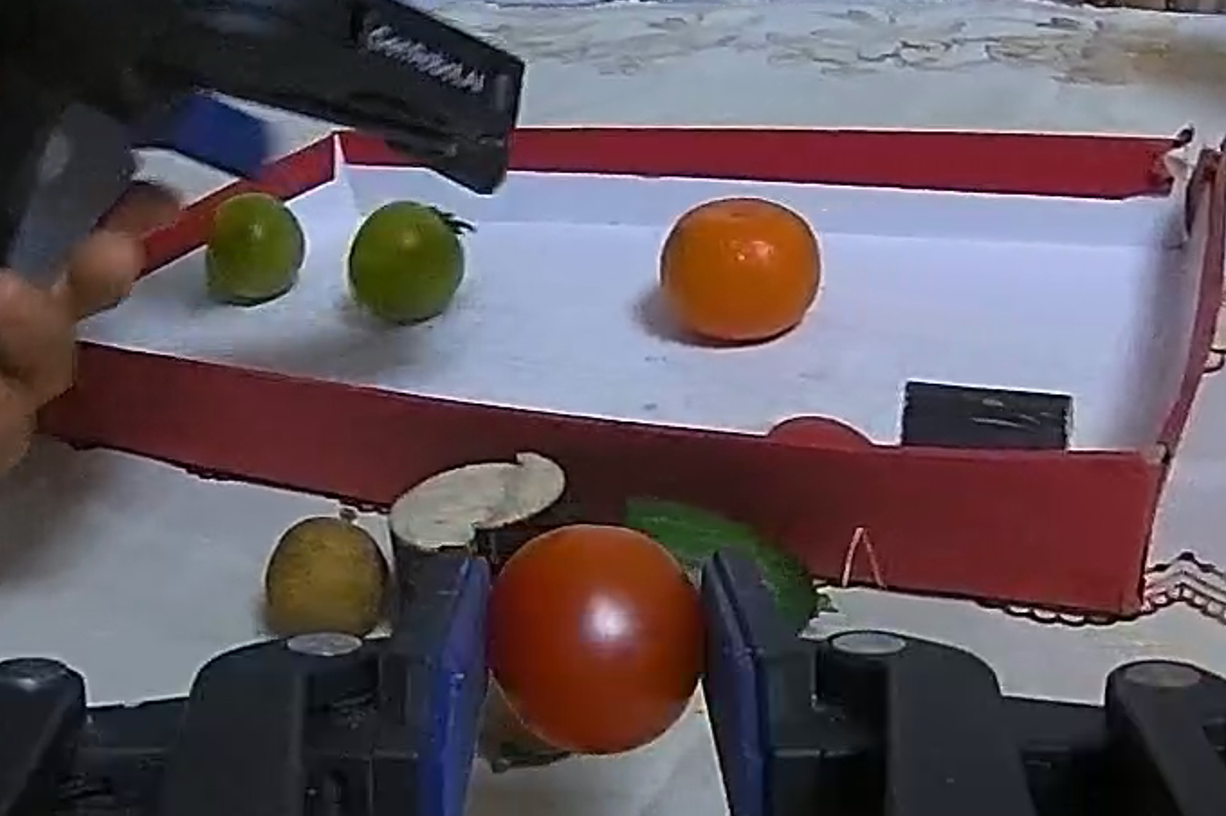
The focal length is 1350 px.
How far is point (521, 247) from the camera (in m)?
0.454
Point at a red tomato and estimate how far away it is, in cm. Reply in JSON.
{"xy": [592, 615], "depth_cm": 12.2}
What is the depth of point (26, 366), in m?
0.229
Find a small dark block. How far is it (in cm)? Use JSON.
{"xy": [943, 411], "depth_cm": 25.0}
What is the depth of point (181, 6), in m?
0.231
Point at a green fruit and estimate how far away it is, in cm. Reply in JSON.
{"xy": [402, 265], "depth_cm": 39.3}
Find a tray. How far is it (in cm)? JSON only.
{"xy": [983, 256], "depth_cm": 39.9}
